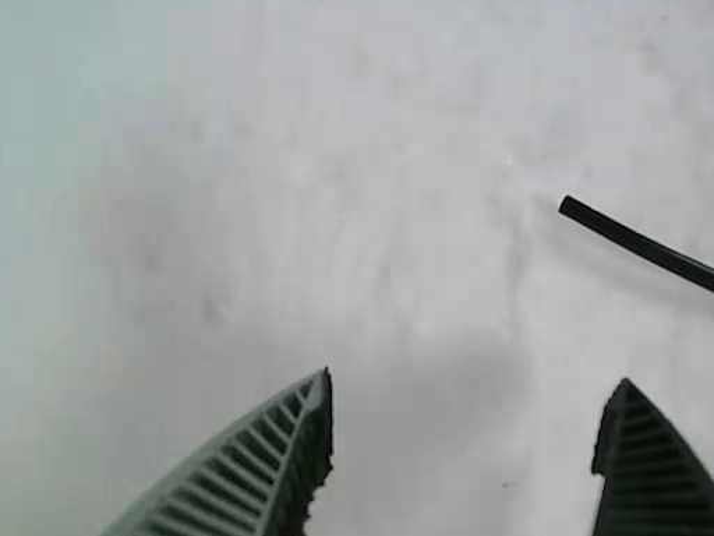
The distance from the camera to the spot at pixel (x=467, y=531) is 13.9 centimeters.
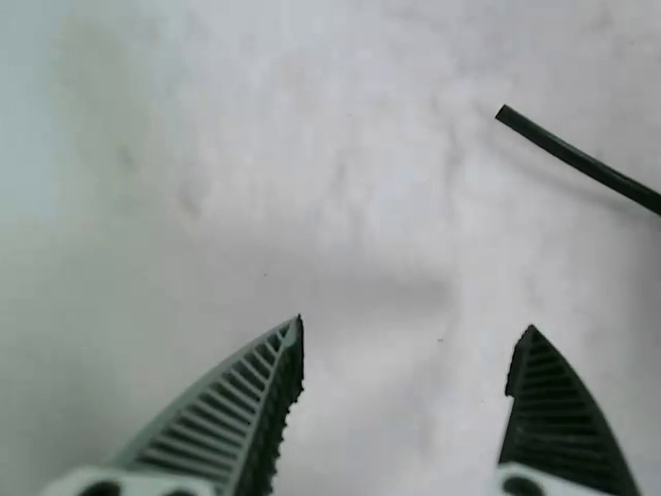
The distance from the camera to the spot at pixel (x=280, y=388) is 10.3 centimeters.
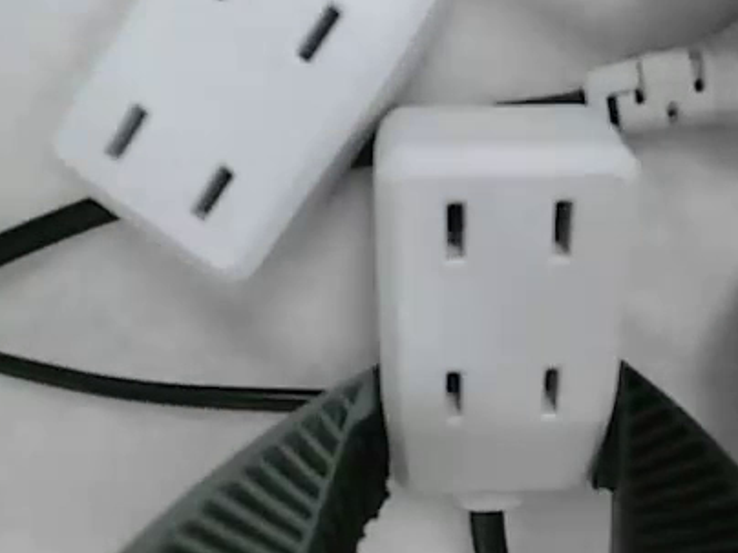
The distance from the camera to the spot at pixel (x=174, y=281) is 11.8 centimeters.
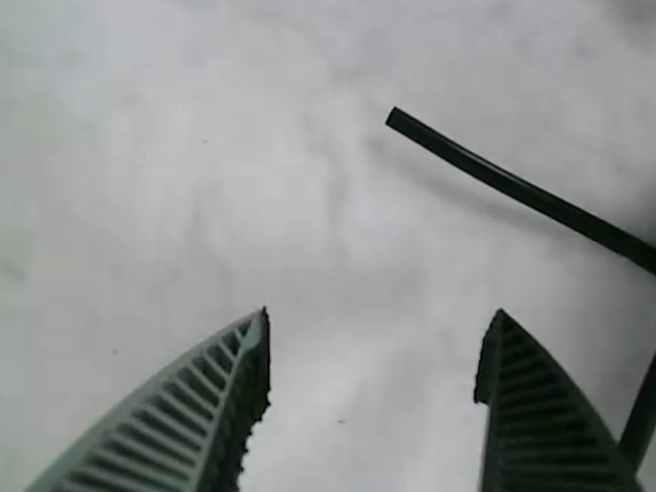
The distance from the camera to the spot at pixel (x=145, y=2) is 12.8 centimeters.
